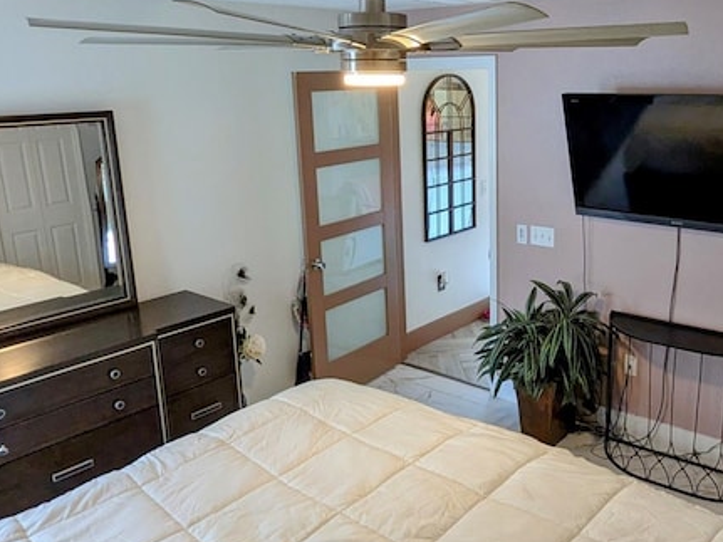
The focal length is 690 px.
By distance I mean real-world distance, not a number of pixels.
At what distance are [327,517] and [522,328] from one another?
195cm

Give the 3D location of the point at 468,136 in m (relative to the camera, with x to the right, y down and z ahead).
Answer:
(0.85, -1.06, 5.38)

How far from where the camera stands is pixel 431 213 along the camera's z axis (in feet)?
16.9

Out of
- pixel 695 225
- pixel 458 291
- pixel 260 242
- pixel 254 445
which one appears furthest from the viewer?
pixel 458 291

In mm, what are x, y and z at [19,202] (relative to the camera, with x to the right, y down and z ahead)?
(-1484, -302, 3058)

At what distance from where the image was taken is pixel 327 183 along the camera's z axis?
4220 mm

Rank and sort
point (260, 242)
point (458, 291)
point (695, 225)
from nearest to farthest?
point (695, 225) < point (260, 242) < point (458, 291)

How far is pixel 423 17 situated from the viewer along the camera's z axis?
405cm

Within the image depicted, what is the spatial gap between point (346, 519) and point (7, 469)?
5.05ft

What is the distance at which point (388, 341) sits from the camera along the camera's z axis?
482 centimetres

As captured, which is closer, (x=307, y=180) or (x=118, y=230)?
(x=118, y=230)

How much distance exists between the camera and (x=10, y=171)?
300cm

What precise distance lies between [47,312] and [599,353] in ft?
9.16

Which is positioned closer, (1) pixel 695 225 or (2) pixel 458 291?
(1) pixel 695 225

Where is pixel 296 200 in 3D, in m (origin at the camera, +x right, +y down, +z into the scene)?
(-0.39, -0.42, 4.10)

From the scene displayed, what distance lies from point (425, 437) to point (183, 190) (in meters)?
1.90

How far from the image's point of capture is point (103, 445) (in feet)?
10.1

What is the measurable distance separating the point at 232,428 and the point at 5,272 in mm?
1304

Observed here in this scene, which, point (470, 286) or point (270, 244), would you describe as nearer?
point (270, 244)

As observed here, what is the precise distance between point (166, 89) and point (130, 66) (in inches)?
8.4

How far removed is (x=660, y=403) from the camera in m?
3.67

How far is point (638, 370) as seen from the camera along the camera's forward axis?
12.2 feet

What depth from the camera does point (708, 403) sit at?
3.50 m
